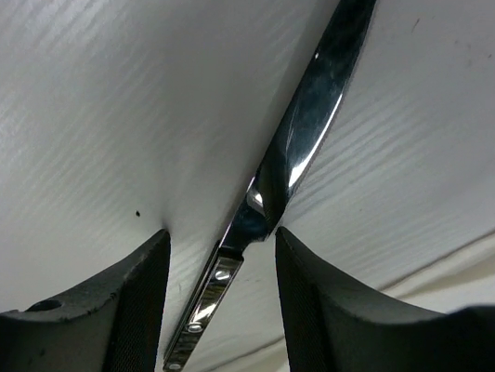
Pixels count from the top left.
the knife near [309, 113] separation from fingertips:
6.2 cm
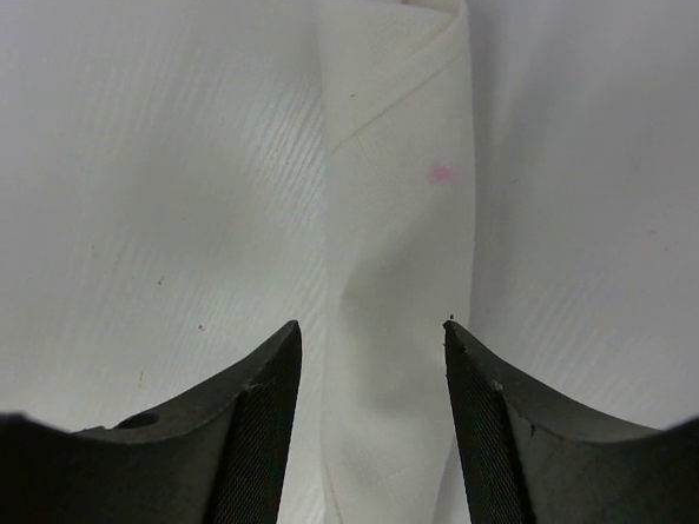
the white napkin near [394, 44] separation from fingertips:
8.8 cm
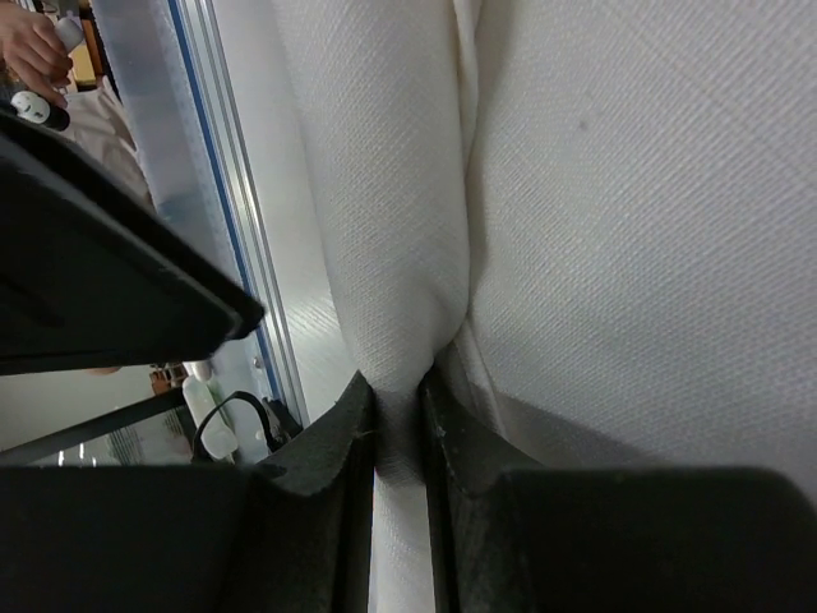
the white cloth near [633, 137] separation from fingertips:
9.6 cm
